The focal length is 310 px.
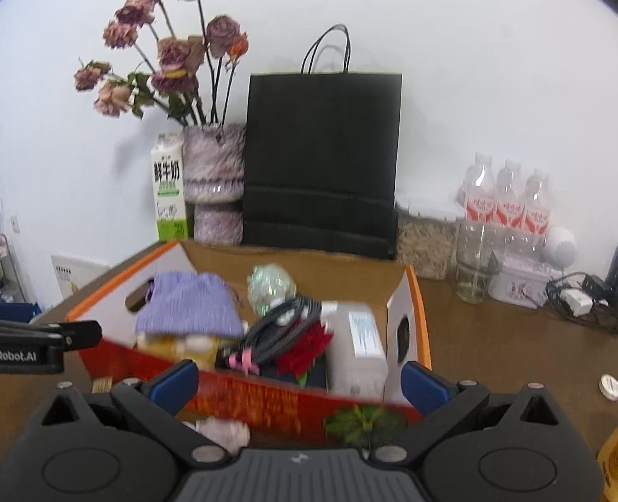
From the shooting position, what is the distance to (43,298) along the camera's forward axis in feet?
3.73

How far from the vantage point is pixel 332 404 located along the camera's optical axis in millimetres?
186

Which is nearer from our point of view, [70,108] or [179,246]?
[179,246]

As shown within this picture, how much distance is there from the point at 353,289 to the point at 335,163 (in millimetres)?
204

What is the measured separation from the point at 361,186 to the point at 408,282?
19.2cm

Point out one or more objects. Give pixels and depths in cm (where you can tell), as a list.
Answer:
- pale green ball [269,286]: 36.8 cm
- orange cardboard box [259,401]: 20.1 cm
- seed jar [424,243]: 48.7 cm
- white bottle [359,343]: 24.0 cm
- coiled black cable [277,328]
- glass [476,263]

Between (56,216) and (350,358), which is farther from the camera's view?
(56,216)

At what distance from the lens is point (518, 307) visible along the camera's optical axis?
430mm

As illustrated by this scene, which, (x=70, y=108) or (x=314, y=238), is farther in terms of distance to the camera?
(x=70, y=108)

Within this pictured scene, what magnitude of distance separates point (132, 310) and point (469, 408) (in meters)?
0.36

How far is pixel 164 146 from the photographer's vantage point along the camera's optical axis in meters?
0.57

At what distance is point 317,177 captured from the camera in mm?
499

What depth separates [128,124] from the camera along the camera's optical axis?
0.68 m

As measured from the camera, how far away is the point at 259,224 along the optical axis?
0.55 m

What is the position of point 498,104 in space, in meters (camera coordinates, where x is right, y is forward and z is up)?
(0.351, 0.458, 0.286)

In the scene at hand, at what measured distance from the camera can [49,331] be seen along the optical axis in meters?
0.13

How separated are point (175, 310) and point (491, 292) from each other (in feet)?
1.54

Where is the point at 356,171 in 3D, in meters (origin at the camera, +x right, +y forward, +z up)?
(0.074, 0.474, 0.125)
